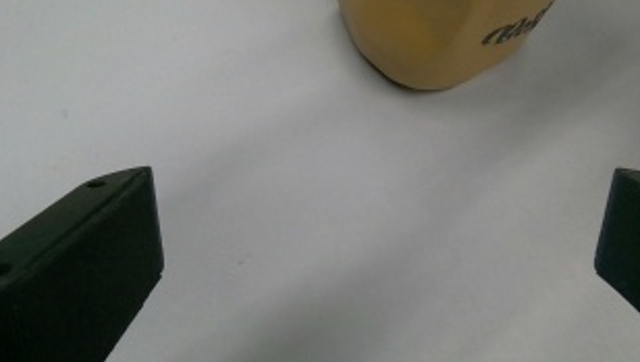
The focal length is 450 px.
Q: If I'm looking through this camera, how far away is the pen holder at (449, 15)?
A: about 13.8 cm
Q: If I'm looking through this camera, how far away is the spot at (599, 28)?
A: about 20.1 cm
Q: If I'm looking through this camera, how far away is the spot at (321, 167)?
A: about 15.8 cm
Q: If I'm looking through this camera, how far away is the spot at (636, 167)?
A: about 17.2 cm
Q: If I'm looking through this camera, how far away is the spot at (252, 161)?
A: about 15.7 cm
